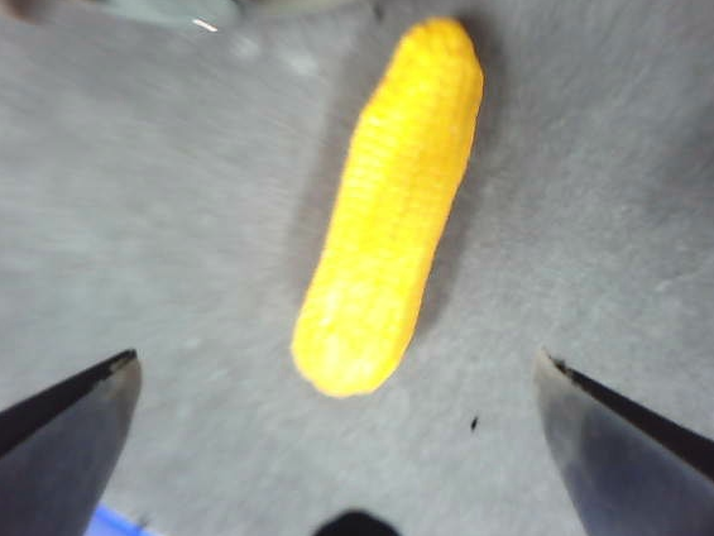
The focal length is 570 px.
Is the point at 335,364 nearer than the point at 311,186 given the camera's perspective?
Yes

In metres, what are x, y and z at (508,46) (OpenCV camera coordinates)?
(0.055, -0.081, 0.207)

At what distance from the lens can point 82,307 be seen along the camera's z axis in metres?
0.26

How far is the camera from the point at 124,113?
23.8cm

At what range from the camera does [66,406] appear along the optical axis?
0.08 meters

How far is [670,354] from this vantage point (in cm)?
21.5

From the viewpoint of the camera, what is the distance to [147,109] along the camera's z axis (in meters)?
0.24

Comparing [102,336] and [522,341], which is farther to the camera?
[102,336]

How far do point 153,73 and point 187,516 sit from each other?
196 millimetres

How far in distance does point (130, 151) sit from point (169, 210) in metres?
0.03

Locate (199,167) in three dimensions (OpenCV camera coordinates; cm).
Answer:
(-6.6, -4.2, 23.6)

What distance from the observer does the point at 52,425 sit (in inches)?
2.93

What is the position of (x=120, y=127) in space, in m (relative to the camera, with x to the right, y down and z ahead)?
(-0.100, -0.060, 0.239)

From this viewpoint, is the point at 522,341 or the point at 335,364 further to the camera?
the point at 522,341

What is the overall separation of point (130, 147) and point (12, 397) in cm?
13.7

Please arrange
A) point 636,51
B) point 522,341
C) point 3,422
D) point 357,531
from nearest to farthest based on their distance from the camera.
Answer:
1. point 3,422
2. point 636,51
3. point 522,341
4. point 357,531

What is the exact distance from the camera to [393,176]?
0.19m

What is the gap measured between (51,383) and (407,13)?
0.751 feet

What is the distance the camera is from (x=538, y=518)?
0.08 m

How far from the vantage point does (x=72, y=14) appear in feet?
0.77

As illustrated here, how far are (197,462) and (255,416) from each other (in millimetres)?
167

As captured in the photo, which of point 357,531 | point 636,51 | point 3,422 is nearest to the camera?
point 3,422

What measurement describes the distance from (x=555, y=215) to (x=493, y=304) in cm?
4.1
